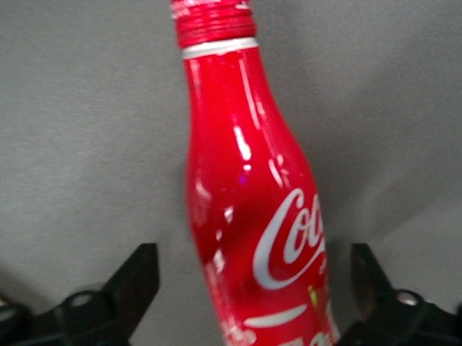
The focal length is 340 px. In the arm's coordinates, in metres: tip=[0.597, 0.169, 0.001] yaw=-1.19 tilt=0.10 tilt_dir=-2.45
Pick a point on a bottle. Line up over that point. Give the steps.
Bottle: pixel (251, 193)
Going straight down, the gripper lands at: (250, 251)
Gap right in the picture ≈ 0.003 m
Gap up in the picture ≈ 0.040 m
Picture right, in the arm's axes = (cos(yaw), sin(yaw)) = (cos(-1.19), sin(-1.19)) = (0.372, -0.928)
Picture up, in the arm's axes = (-sin(yaw), cos(yaw)) = (0.928, 0.372)
Move = gap right × picture right + gap up × picture up = 0.003 × (0.372, -0.928) + 0.040 × (0.928, 0.372) = (0.038, 0.012) m
Target = tip + move = (0.597, 0.169) + (0.038, 0.012) = (0.635, 0.181) m
Distance to move = √(0.038² + 0.012²) = 0.040 m
Lined up before moving (within 0.02 m)? 0.040 ≥ 0.02, so no
